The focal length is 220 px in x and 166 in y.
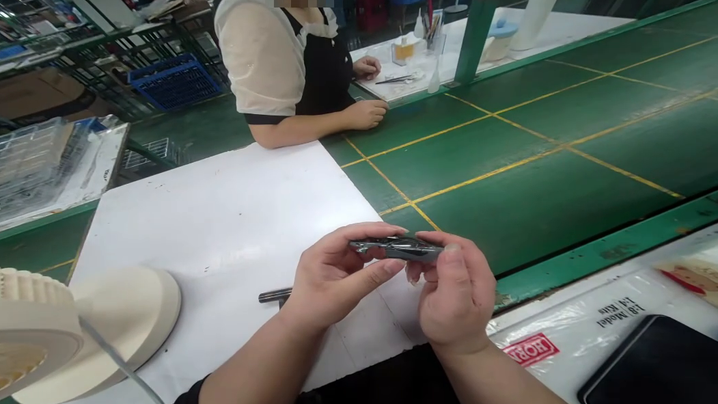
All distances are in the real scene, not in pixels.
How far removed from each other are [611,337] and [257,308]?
44.6 cm

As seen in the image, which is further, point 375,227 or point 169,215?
point 169,215

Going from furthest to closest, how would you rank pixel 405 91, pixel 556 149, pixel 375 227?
pixel 405 91, pixel 556 149, pixel 375 227

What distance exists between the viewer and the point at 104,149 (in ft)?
2.63

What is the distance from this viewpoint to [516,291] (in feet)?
0.91

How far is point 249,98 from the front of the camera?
47.5 centimetres

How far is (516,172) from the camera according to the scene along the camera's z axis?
1.376 feet

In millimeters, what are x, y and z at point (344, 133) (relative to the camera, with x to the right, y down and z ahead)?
(-38, -237, 606)

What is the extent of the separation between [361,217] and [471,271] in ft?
0.73

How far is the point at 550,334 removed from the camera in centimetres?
23.3

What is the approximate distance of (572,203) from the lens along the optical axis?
35.3 cm

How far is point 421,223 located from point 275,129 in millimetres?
426

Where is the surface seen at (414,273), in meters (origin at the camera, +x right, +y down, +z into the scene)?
(0.063, 0.107, 0.233)

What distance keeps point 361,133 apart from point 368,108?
7.3 cm

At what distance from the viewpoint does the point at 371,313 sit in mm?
268

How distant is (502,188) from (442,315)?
0.34m

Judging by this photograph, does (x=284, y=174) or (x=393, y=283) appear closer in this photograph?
(x=393, y=283)

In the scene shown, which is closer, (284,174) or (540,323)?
(540,323)

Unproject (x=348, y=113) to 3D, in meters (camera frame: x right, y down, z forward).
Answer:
(-0.024, -0.276, 0.548)

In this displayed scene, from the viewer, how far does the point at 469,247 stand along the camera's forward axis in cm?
20.1

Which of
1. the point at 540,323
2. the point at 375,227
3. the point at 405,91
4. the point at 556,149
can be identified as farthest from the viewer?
the point at 405,91

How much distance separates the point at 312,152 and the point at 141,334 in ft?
1.68

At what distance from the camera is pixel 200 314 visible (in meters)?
0.31
